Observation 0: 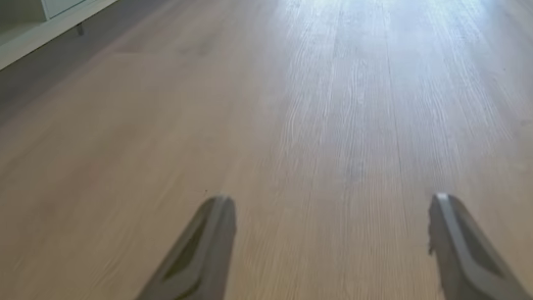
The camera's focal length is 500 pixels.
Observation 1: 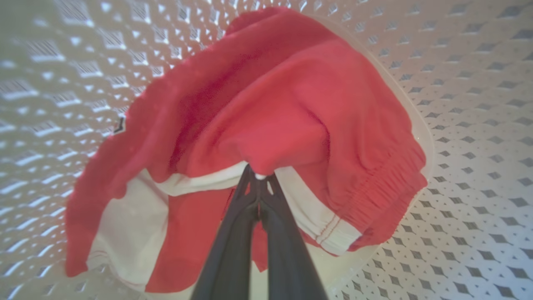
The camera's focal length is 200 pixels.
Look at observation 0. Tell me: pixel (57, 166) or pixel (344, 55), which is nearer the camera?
Pixel (57, 166) is nearer.

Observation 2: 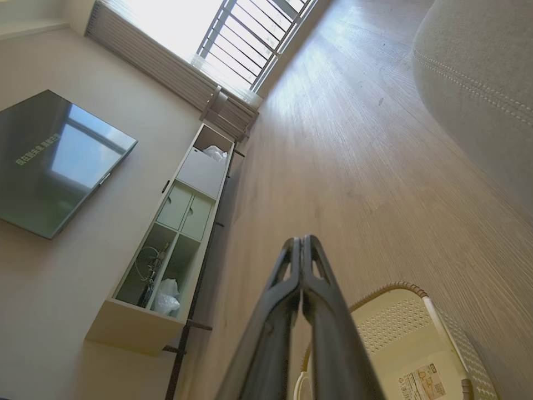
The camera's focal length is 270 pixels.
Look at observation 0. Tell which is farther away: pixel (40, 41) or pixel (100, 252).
It's pixel (40, 41).

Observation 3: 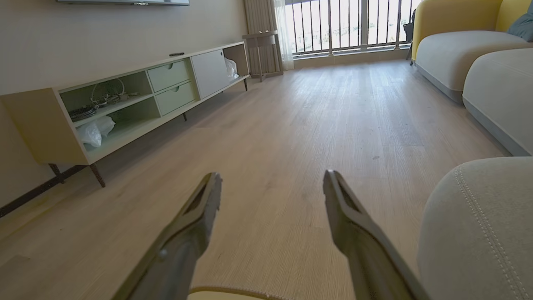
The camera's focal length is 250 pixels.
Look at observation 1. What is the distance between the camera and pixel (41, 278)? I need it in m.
0.11 m.

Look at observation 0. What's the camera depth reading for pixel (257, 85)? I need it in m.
Depth: 1.47 m.

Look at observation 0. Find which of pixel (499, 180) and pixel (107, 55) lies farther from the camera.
Pixel (107, 55) is the farther one.

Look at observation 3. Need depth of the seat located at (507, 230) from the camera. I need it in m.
The camera is 0.29 m from the seat located at (507, 230).

